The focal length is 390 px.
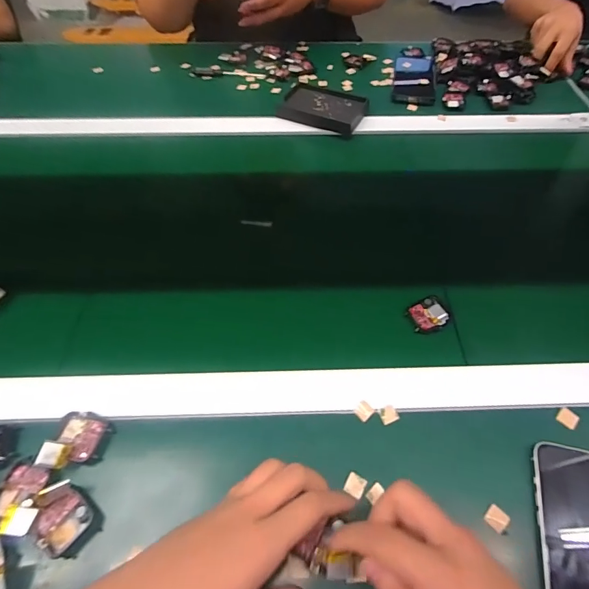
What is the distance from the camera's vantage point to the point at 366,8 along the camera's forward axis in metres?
0.810

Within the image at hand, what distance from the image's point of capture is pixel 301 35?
924mm

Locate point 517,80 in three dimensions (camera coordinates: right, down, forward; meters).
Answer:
(0.405, -0.389, 0.645)

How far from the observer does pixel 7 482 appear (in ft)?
1.176

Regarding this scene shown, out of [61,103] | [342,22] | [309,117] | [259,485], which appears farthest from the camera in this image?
[342,22]

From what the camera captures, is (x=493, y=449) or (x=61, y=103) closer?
(x=493, y=449)

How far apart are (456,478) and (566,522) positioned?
90 millimetres

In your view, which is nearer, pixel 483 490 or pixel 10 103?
pixel 483 490

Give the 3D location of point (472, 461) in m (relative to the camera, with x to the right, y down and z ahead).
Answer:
(0.172, 0.155, 0.380)

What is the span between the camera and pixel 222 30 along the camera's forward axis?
3.056ft

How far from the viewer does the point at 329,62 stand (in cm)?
74.5

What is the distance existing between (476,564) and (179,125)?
65.5 centimetres

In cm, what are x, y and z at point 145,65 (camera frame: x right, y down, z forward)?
(-29.0, -45.7, 75.9)

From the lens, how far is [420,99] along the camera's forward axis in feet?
2.150

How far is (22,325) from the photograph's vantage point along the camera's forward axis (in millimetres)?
492

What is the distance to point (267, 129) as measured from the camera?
647 mm

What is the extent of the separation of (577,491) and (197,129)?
659 millimetres

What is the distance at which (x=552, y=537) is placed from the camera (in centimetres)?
31.1

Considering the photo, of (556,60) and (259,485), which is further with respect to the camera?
(556,60)

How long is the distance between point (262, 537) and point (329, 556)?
0.214 ft

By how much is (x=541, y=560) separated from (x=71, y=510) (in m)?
0.369

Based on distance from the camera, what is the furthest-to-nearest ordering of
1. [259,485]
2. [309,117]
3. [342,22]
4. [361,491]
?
[342,22], [309,117], [361,491], [259,485]

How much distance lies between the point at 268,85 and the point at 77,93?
13.89 inches
